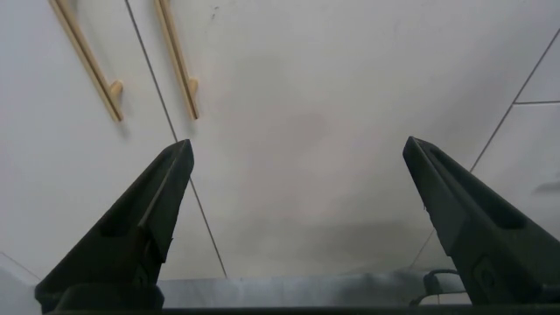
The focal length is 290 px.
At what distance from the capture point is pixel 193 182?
38.6 cm

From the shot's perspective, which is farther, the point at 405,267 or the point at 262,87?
the point at 405,267

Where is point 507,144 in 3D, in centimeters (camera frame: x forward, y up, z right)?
(36.4, 1.9, 29.2)

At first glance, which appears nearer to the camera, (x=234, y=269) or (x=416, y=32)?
(x=416, y=32)

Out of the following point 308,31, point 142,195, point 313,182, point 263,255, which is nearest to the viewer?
point 142,195

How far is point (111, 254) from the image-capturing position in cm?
7.1

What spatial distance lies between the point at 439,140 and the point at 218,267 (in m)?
0.463

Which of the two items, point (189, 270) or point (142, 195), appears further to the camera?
point (189, 270)

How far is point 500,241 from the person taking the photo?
0.072 m

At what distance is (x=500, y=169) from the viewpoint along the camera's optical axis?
39.8 cm

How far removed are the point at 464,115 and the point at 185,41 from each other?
0.308 meters

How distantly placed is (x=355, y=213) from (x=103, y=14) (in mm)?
402

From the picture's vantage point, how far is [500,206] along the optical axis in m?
0.083

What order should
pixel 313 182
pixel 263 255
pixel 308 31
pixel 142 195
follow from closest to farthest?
pixel 142 195, pixel 308 31, pixel 313 182, pixel 263 255

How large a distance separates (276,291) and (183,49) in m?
0.657

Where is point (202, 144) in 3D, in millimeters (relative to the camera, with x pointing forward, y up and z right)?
(338, 18, -92)

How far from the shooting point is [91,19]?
9.17 inches

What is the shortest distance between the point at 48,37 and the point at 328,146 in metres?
0.293

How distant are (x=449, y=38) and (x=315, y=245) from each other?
0.389 meters

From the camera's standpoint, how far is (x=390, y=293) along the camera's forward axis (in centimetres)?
72.8

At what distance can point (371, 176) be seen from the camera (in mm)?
393

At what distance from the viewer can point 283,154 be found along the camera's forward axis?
0.355m

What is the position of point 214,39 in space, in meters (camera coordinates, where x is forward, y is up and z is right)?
(0.250, 0.105, -0.058)
